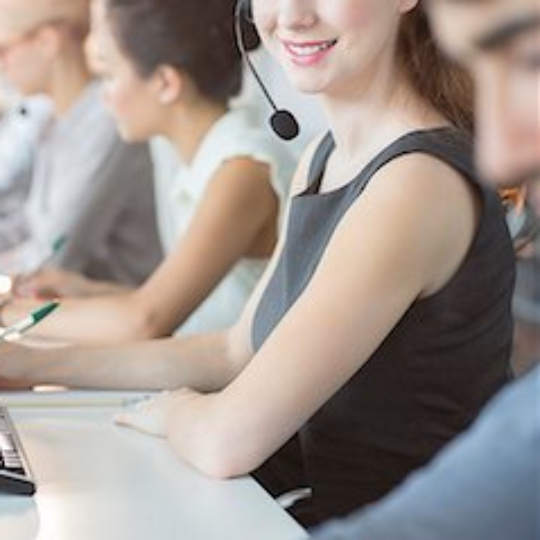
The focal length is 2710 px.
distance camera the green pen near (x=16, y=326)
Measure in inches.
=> 95.3 in
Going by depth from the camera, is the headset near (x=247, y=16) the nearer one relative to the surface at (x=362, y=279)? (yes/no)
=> no
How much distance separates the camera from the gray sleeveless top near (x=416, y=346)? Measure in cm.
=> 211.8 cm
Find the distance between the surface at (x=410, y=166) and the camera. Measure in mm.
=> 2079 mm
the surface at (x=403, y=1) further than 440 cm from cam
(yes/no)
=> no
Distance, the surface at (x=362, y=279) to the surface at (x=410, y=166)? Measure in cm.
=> 11.3 cm
